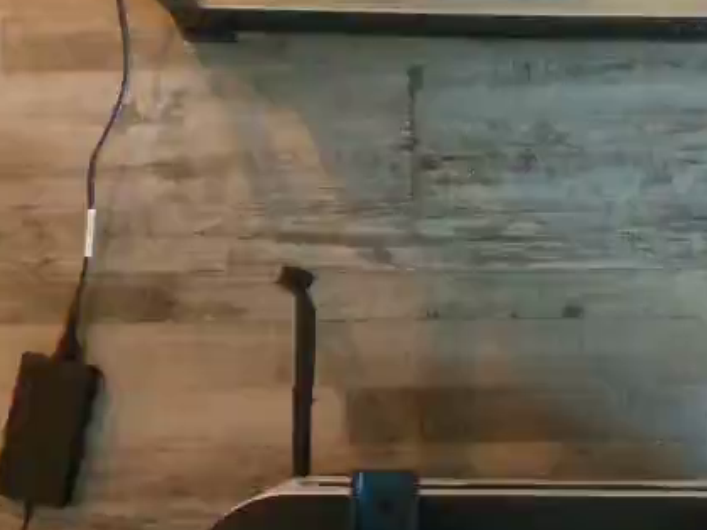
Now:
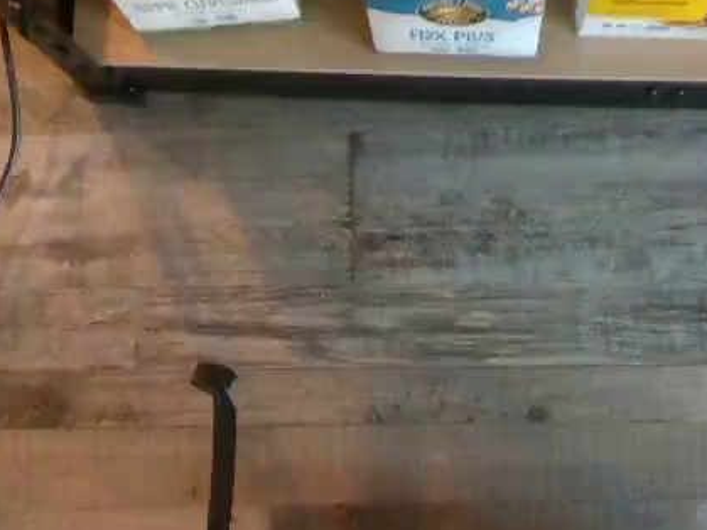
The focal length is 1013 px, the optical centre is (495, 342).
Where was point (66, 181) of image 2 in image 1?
[169, 110]
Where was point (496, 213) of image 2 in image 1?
[537, 137]
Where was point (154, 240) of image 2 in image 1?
[244, 161]
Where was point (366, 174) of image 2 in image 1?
[425, 103]
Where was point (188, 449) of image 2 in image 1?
[274, 340]
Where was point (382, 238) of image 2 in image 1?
[438, 159]
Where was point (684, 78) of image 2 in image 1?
[702, 14]
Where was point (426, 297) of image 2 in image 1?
[476, 210]
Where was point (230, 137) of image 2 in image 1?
[307, 71]
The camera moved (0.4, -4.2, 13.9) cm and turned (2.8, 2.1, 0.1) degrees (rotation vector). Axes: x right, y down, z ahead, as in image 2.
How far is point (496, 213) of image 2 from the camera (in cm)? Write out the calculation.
Same point in image 1: (537, 137)
Lens distortion: small
Without the rotation = (537, 137) rotated by (-2.8, -2.1, -0.1) degrees = (499, 188)
Disparity in y = 188 - 213 = -25 px
Pixels from centre = 188 - 342 = -154 px
Depth = (focal length · move down - pixels from centre · move ahead) / disparity = (1013 · (-4.2) - (-154) · 13.9) / (-25) = (-4254.6 - (-2140.6)) / (-25) = -2114 / (-25) = 84.6 cm
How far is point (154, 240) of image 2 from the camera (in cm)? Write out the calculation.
Same point in image 1: (244, 161)
Lens distortion: small
Without the rotation = (244, 161) rotated by (-2.8, -2.1, -0.1) degrees = (206, 211)
Disparity in x = 206 - 154 = 52 px
Pixels from centre = 206 - 495 = -289 px
Depth = (focal length · move right - pixels from centre · move ahead) / disparity = (1013 · 0.4 - (-289) · 13.9) / 52 = (405.2 - (-4017.1)) / 52 = 4422.3 / 52 = 85.0 cm
